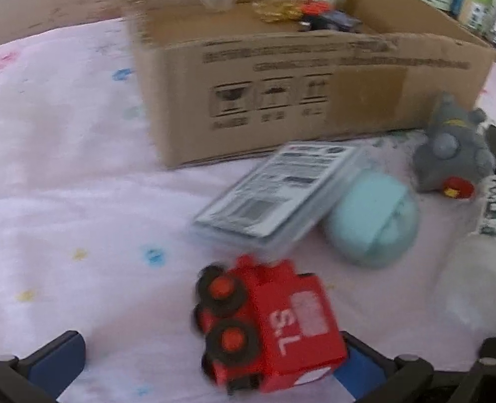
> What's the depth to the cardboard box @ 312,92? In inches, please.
7.7 inches
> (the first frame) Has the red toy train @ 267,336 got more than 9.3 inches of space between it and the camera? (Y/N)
N
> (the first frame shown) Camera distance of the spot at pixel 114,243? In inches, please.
6.7 inches
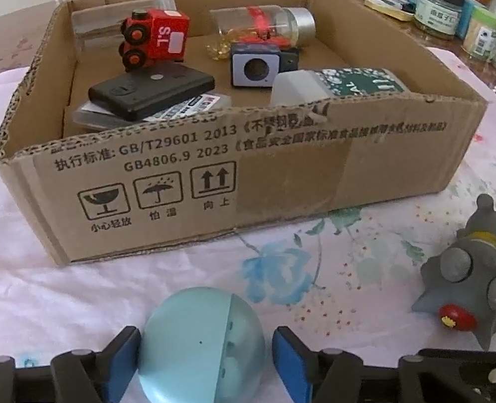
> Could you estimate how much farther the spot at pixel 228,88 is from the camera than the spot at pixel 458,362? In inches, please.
5.4 inches
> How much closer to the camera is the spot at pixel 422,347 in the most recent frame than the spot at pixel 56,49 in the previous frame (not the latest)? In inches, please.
5.6 inches
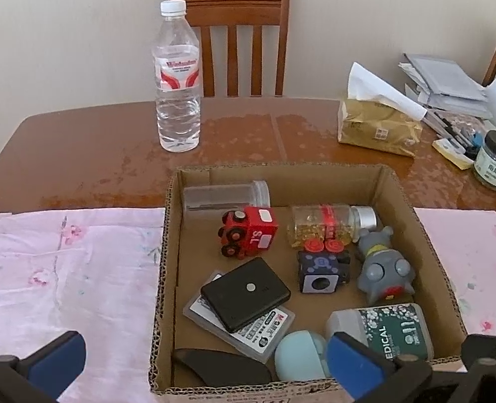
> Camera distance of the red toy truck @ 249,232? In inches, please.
13.9 inches
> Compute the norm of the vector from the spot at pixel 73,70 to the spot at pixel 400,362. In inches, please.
55.3 inches
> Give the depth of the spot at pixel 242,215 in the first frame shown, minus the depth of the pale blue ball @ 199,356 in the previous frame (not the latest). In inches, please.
1.5 inches
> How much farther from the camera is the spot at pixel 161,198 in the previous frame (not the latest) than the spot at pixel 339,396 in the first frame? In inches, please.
1.1 inches
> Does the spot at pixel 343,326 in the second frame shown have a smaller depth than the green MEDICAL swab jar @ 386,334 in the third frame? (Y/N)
Y
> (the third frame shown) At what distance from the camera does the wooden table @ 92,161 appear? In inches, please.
20.7 inches
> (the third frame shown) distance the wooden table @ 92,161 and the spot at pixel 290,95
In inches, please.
39.3 inches
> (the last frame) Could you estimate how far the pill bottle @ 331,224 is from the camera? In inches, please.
14.5 inches
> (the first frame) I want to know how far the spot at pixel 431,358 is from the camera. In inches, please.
5.8 inches
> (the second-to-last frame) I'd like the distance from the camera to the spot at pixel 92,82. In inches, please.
10.7 inches
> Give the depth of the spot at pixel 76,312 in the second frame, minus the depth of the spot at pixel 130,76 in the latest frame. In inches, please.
-43.2 inches
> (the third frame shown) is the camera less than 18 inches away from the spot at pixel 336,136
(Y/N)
N
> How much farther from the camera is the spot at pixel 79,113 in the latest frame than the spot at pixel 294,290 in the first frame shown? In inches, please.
19.7 inches
